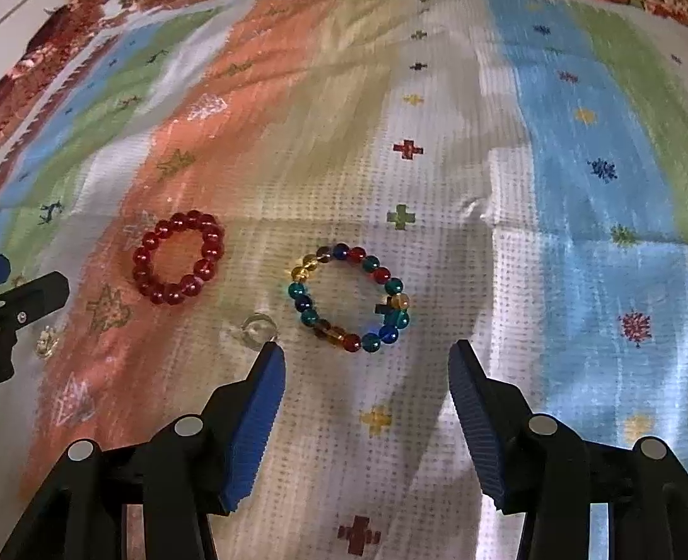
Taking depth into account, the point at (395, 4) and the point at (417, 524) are 0.491 meters apart.
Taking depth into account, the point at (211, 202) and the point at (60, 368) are 0.165 meters apart.
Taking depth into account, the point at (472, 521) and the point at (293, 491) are 0.084 meters apart.
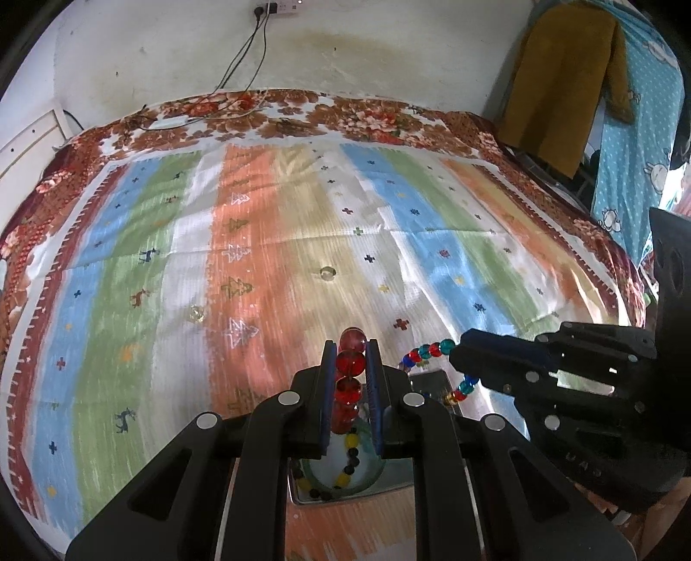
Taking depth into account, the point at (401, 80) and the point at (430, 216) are 0.844 meters apart.
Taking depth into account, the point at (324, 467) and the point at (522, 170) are 1.238 meters apart.
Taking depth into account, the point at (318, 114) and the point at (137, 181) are 0.624 meters apart.
